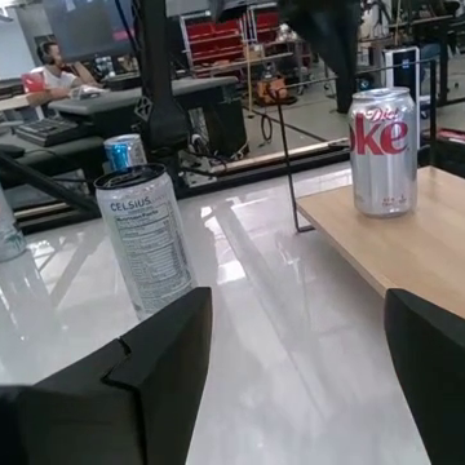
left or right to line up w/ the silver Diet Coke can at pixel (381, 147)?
Right.
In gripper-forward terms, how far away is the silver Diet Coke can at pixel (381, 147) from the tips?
324 millimetres.
